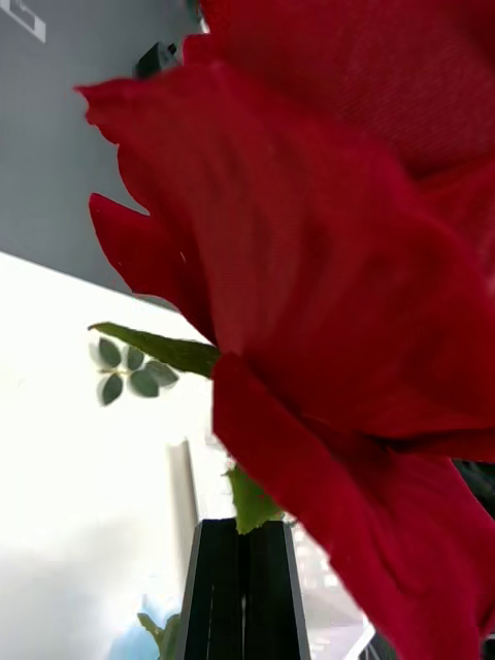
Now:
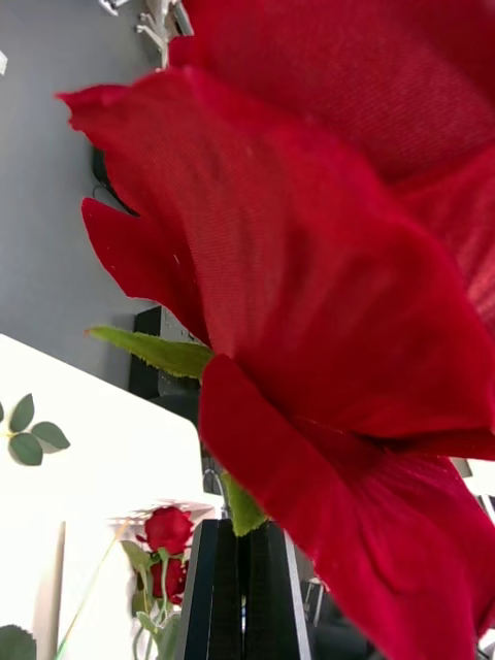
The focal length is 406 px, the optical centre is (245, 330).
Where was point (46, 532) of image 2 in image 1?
[174, 450]
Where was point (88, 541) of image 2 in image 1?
[208, 457]
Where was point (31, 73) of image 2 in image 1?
[68, 33]
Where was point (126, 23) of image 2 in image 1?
out of view
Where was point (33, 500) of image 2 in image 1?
[158, 425]
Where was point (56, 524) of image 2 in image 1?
[180, 444]
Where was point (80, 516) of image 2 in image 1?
[199, 436]
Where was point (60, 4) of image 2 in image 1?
out of view
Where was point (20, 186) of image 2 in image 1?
[83, 152]
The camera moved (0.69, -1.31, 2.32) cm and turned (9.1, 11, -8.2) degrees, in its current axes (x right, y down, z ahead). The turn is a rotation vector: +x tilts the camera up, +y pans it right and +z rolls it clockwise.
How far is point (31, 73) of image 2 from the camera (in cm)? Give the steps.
Same point in image 1: (68, 33)
Lens distortion: too large to triangulate
Depth ≈ 205.7 cm
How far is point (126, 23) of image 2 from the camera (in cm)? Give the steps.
Same point in image 1: out of view, so can't triangulate
Depth ≈ 357.4 cm
